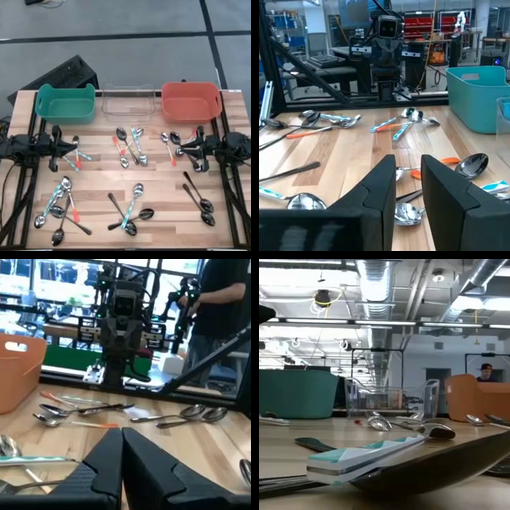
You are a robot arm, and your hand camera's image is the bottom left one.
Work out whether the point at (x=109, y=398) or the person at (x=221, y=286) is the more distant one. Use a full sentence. Measured from the camera, the farther of the point at (x=109, y=398) and the person at (x=221, y=286) is the person at (x=221, y=286).
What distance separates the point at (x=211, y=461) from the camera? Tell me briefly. The camera depth at the point at (x=211, y=461) is 48.4 centimeters.
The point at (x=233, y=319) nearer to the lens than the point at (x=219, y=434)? No.
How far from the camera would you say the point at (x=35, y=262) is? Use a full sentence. The distance between the lens and the point at (x=35, y=262) is 357.6 centimeters.
